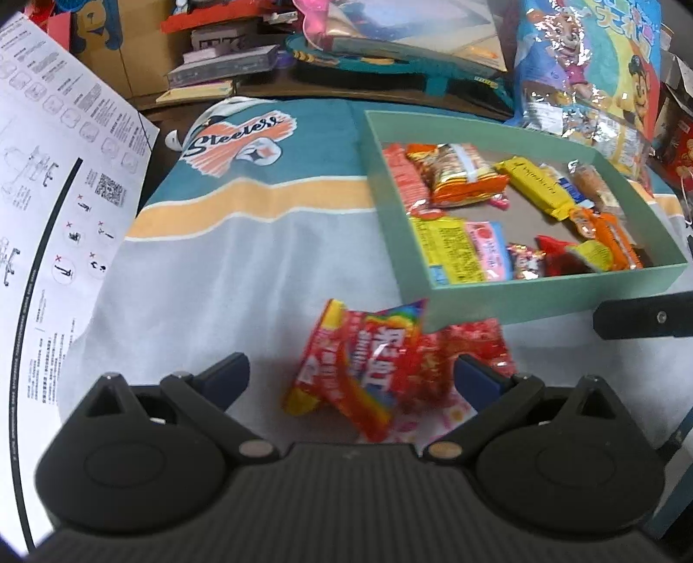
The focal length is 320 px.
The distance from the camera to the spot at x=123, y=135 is 393mm.
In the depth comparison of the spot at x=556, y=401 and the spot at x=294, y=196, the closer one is the spot at x=556, y=401.
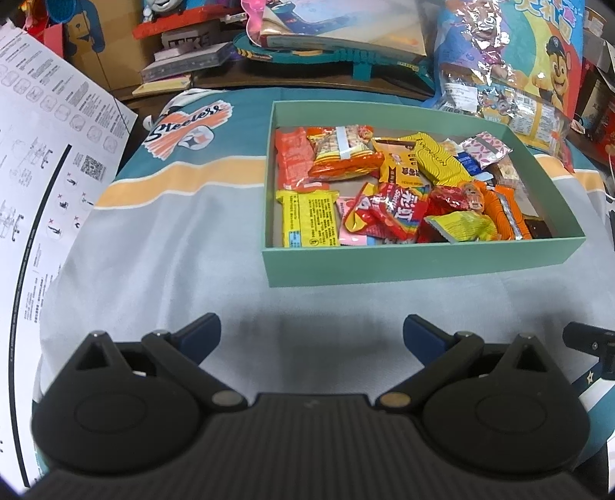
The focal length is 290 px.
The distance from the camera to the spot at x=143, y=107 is 531mm.
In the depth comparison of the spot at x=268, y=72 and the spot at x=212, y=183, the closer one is the spot at x=212, y=183.
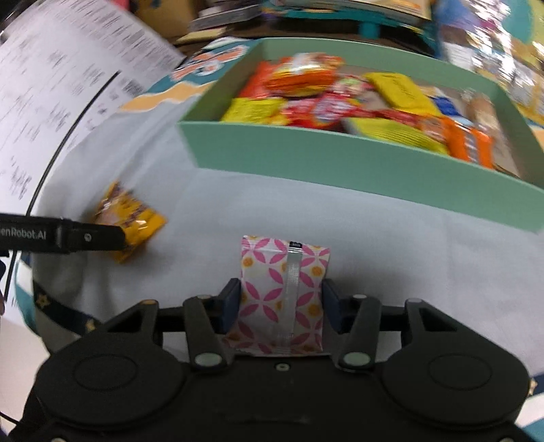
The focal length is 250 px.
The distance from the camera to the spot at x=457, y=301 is 153mm.
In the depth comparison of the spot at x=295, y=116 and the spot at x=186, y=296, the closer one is the spot at x=186, y=296.
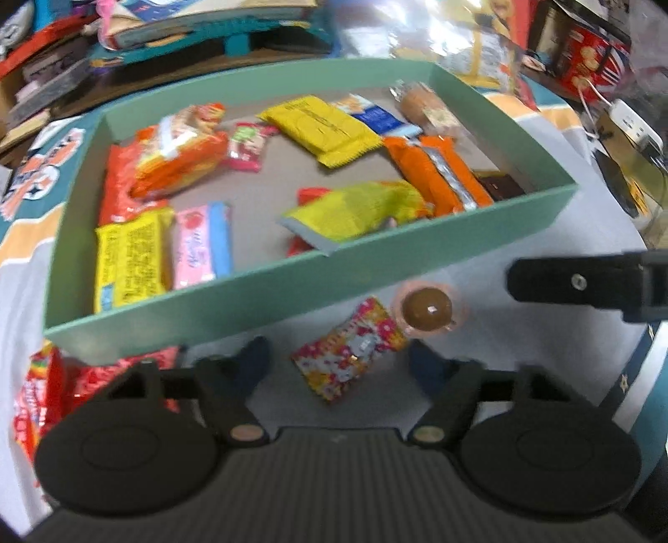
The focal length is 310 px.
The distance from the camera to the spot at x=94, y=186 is 188mm.
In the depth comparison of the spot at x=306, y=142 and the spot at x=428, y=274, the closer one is the spot at x=428, y=274.
